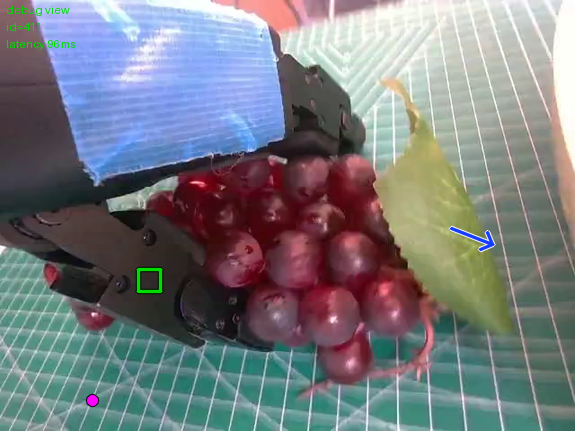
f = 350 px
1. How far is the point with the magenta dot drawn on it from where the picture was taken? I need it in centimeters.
Close to 15.1 centimetres.
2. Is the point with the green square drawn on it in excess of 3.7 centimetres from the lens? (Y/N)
Y
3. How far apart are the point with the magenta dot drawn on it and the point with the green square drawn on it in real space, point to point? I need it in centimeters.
The distance is about 10.7 centimetres.
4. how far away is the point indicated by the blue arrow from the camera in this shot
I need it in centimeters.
It's roughly 13.6 centimetres from the lens.
